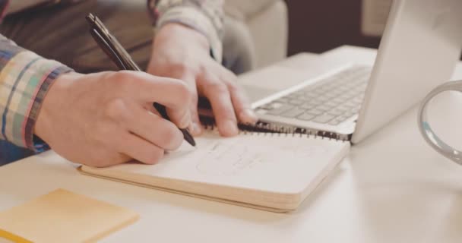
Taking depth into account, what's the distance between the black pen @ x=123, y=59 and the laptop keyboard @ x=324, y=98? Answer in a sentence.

Measured point to point, the black pen @ x=123, y=59 and the laptop keyboard @ x=324, y=98 are 21.0 centimetres apart.

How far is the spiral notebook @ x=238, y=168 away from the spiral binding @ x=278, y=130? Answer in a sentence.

The estimated distance from the spiral binding @ x=278, y=130 to the spiral notebook @ x=238, y=168 is 9.2 centimetres.

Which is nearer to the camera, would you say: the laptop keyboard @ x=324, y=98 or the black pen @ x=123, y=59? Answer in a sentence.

From the camera's viewpoint, the closer of the laptop keyboard @ x=324, y=98 and the black pen @ x=123, y=59 is the black pen.

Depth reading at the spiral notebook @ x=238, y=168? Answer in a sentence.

Along the camera's viewing axis, the spiral notebook @ x=238, y=168 is 63.7 centimetres out.

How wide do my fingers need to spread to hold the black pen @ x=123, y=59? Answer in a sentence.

Side to side, the width of the black pen @ x=123, y=59 is about 1.3 centimetres.

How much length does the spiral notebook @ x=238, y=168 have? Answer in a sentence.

In real life, the spiral notebook @ x=238, y=168 is about 20.4 centimetres long.

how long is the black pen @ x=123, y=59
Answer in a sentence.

The longest measurement of the black pen @ x=123, y=59 is around 13.4 centimetres.

